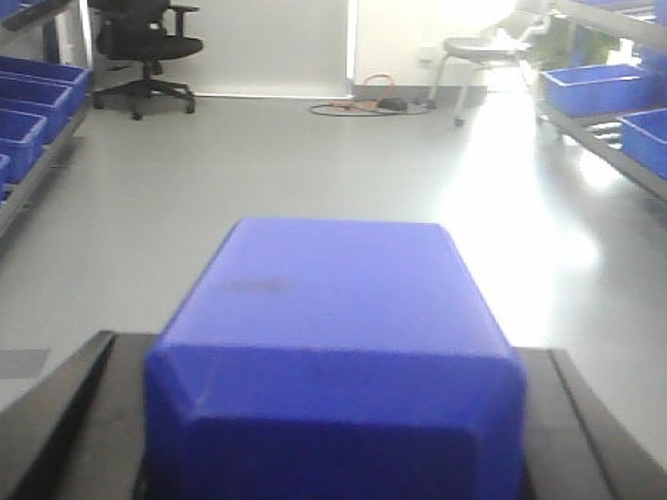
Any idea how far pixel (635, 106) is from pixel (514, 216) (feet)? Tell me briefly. Pixel (514, 216) lies at a distance from pixel (635, 106) of about 3.7 feet.
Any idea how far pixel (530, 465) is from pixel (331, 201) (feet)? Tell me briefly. Pixel (331, 201) lies at a distance from pixel (530, 465) of about 9.7 feet.
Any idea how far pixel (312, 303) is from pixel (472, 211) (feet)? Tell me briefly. Pixel (472, 211) lies at a distance from pixel (312, 303) of about 9.7 feet.
